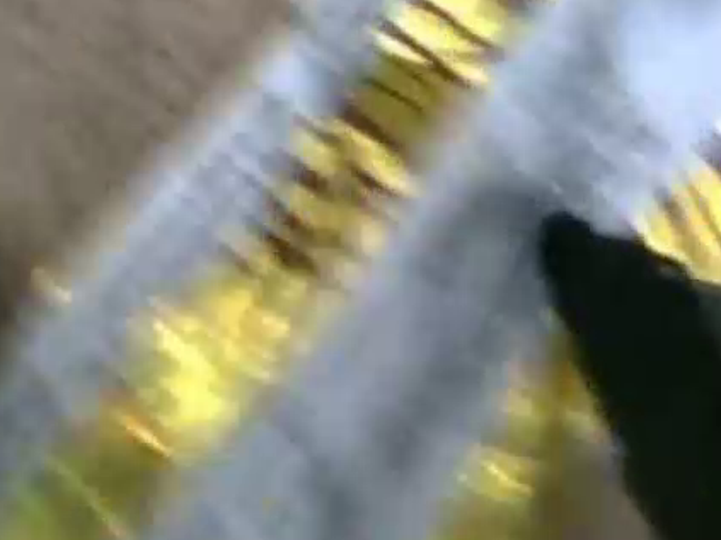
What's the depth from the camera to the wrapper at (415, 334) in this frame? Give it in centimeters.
13.2

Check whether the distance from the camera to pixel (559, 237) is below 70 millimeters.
nope

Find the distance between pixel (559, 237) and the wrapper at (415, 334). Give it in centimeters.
2.4

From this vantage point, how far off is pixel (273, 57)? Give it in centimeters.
13.1

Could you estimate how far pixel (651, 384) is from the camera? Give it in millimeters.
115

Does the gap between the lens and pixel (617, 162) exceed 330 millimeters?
nope

